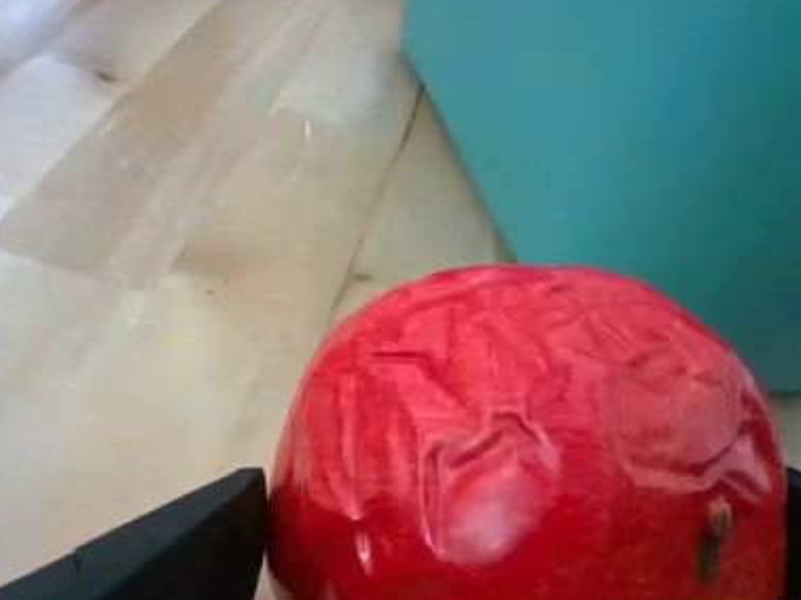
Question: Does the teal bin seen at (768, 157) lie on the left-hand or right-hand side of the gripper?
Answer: Right, that's it.

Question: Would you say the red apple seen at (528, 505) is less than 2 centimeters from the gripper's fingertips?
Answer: No

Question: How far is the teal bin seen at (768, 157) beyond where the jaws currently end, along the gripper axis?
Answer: Roughly 0.049 meters.

